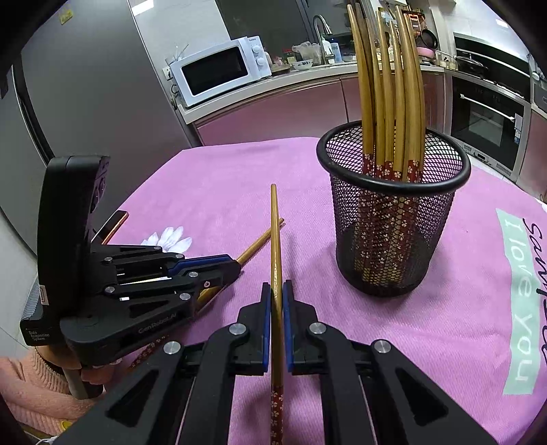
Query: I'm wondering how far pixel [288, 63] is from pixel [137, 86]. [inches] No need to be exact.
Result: roughly 42 in
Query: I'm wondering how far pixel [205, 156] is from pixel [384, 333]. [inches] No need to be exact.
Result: roughly 16 in
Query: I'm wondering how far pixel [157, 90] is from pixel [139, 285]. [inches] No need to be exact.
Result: roughly 25 in
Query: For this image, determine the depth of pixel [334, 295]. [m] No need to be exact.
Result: roughly 0.14 m
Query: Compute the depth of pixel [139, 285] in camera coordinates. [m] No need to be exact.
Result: roughly 0.11 m
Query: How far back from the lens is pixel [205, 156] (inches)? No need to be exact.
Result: roughly 15 in
